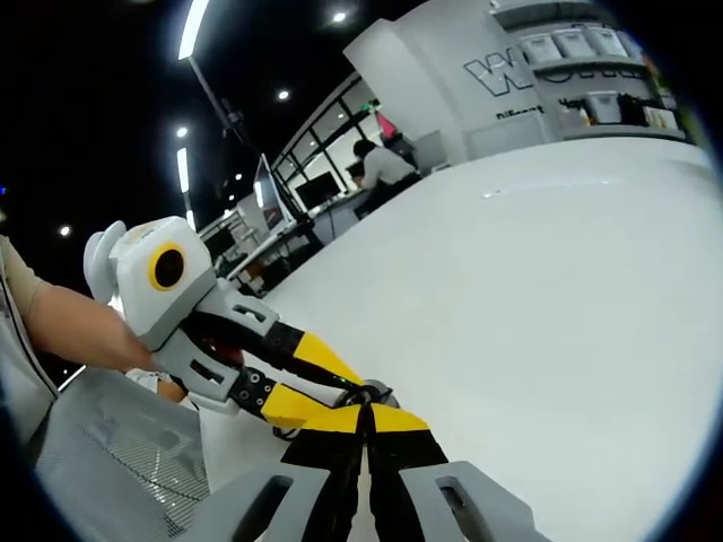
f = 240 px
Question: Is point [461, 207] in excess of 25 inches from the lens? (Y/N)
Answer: N

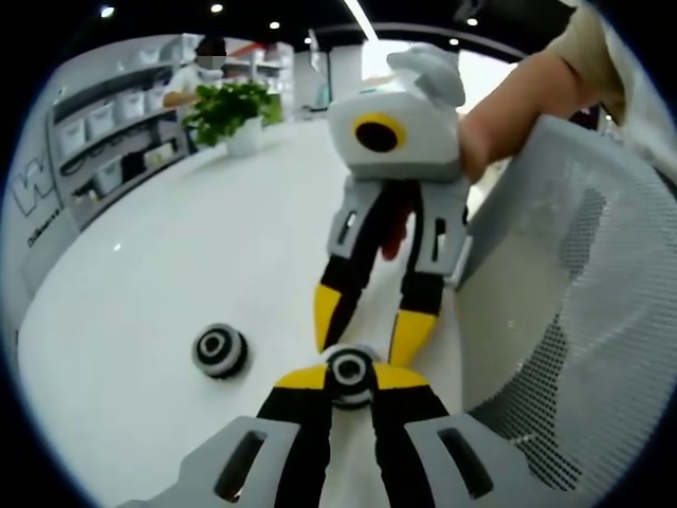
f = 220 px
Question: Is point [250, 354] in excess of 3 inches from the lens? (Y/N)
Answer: Y

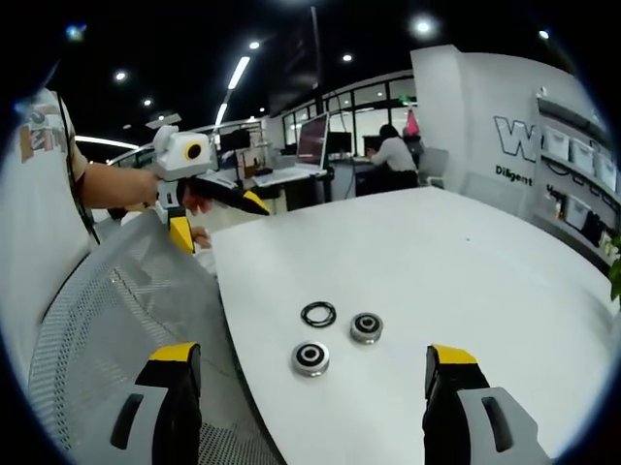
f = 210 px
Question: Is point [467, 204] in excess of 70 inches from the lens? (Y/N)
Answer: N

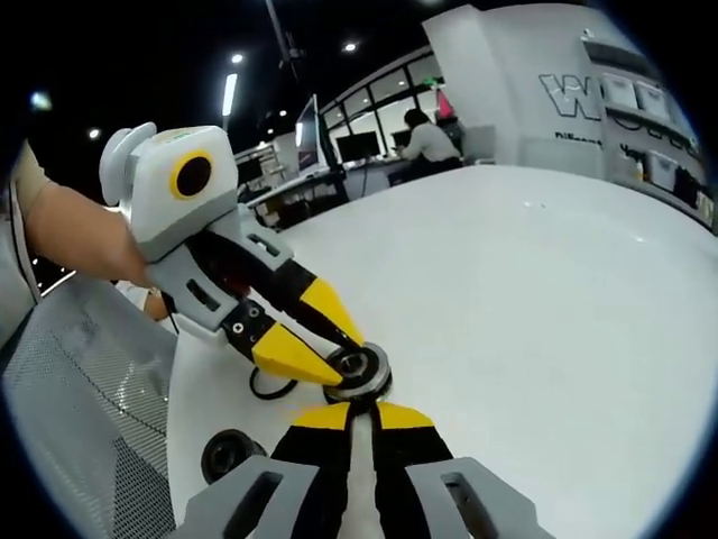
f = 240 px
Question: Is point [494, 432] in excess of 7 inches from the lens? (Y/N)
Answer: N

